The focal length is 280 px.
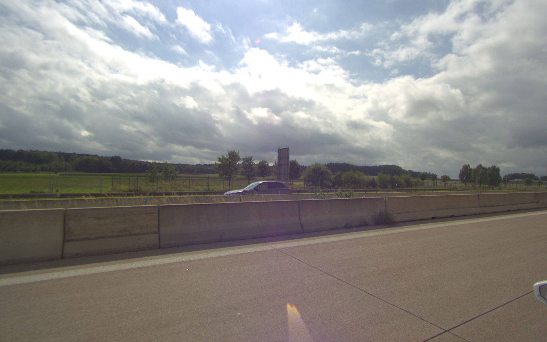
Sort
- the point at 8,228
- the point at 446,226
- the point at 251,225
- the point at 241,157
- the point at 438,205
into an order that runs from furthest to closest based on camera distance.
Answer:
the point at 241,157
the point at 438,205
the point at 446,226
the point at 251,225
the point at 8,228

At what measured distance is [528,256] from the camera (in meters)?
5.25

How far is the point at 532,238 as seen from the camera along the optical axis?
269 inches

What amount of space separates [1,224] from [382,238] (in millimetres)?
7392

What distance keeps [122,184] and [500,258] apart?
3834cm

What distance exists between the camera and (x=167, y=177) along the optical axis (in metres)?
49.6

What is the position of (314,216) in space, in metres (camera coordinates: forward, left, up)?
(7.75, -1.07, -1.15)

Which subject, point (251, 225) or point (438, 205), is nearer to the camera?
point (251, 225)

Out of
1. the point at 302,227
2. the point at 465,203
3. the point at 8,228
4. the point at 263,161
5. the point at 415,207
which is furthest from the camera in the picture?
the point at 263,161

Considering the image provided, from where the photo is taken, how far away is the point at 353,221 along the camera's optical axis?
836 centimetres

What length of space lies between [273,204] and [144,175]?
4504cm

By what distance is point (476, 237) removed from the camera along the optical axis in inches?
273

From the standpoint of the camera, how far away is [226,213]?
21.4 ft

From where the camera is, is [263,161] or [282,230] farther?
[263,161]

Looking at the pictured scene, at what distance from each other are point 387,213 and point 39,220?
8616mm

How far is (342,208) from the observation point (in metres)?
8.36

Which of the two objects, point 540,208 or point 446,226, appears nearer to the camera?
point 446,226

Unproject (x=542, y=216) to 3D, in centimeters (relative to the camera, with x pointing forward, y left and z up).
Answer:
(1080, -1027, -161)

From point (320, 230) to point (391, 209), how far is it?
329 cm

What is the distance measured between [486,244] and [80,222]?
8.23 metres

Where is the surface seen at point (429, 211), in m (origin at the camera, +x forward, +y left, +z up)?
(10.38, -5.69, -1.38)

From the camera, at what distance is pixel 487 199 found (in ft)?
42.3

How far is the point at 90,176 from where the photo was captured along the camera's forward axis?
29.1m
